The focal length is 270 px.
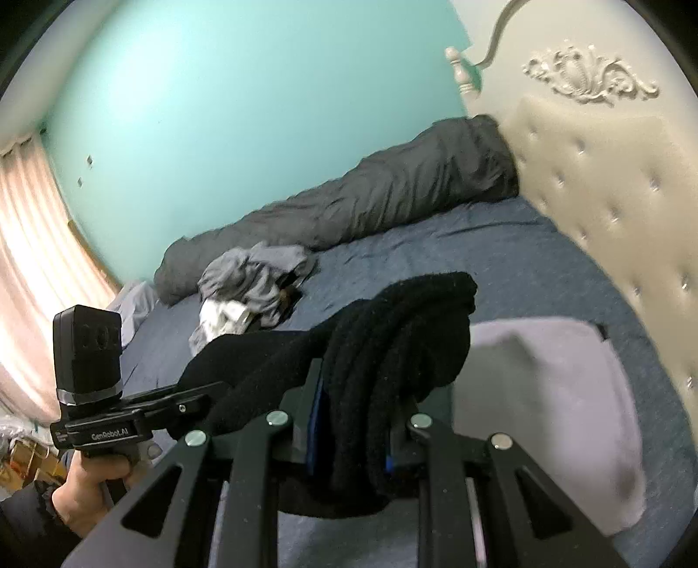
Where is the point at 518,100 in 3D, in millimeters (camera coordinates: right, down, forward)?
(438, -509, 432)

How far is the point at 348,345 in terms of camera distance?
100 mm

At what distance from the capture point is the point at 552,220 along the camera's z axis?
0.524 metres

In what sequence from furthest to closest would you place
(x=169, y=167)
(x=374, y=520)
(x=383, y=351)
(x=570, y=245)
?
1. (x=169, y=167)
2. (x=570, y=245)
3. (x=374, y=520)
4. (x=383, y=351)

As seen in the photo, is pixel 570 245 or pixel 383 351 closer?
pixel 383 351

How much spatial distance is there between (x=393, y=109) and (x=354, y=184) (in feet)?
1.280

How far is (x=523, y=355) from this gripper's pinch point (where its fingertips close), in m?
0.308

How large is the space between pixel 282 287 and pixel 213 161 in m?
0.848

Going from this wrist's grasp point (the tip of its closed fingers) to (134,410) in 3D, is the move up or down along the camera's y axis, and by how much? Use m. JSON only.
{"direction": "down", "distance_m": 0.027}

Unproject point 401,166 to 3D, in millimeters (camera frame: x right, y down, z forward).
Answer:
(186, -456, 821)

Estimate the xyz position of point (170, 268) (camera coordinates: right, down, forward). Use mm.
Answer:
(-908, -164, 1161)

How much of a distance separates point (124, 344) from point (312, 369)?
165.8 centimetres

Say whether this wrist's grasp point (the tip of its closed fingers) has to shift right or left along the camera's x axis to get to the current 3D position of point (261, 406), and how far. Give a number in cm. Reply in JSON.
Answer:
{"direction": "left", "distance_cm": 4.2}

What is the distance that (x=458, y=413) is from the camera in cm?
32.2

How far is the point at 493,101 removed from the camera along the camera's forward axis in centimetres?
58.4

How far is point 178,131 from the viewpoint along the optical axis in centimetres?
97.5

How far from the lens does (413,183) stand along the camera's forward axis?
786mm

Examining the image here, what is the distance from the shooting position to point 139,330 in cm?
123.1

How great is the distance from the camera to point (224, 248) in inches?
43.87

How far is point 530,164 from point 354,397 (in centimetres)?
77.5

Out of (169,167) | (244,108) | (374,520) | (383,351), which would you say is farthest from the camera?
(169,167)

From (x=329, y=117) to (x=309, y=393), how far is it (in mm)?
1166

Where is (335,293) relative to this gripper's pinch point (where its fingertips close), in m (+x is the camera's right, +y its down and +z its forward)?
(-0.034, -0.056, 0.629)

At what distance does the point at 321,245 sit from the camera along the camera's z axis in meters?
0.964

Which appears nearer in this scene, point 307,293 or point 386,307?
point 386,307

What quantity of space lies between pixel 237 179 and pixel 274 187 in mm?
203
